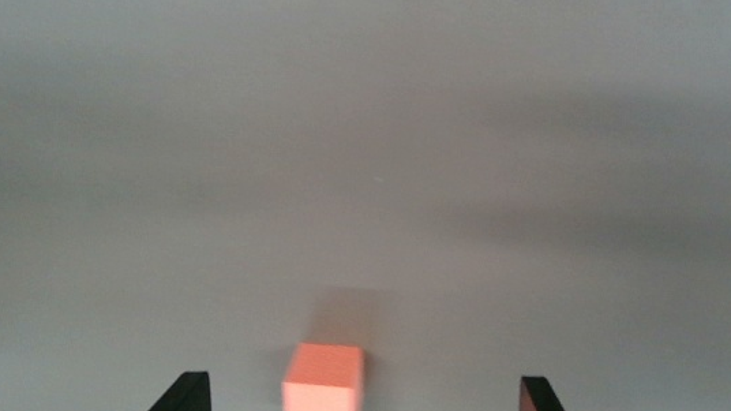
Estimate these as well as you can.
> Distance from the jaw tips to the orange block at [323, 391] along the approach axis? A rough figure will do.
Roughly 29 centimetres.
> Gripper needs to face the orange block at [323, 391]. What's the shift across and up/down? A rough figure will do.
6 centimetres to the left and 15 centimetres down to line up with the orange block at [323, 391].
